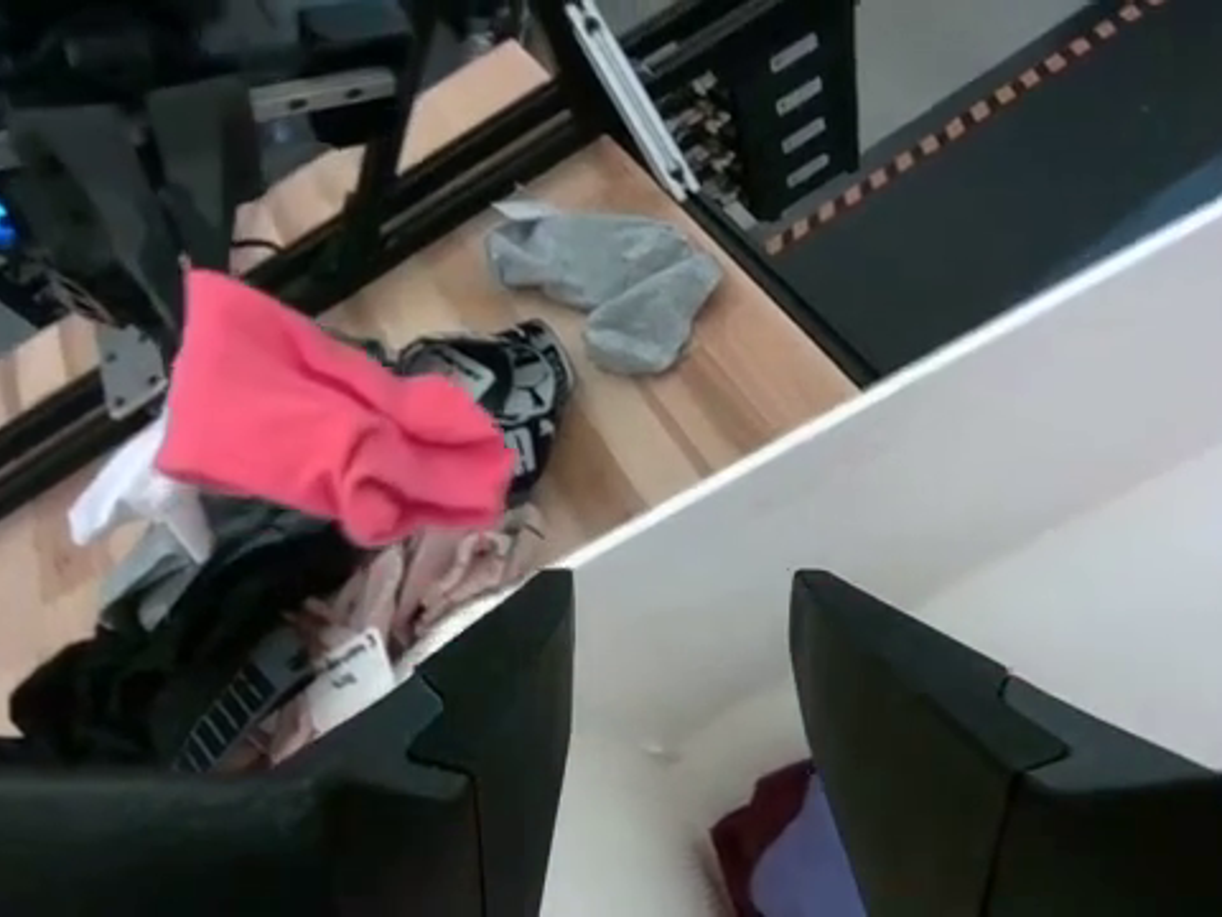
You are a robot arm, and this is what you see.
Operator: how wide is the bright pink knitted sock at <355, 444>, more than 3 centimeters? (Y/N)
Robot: Y
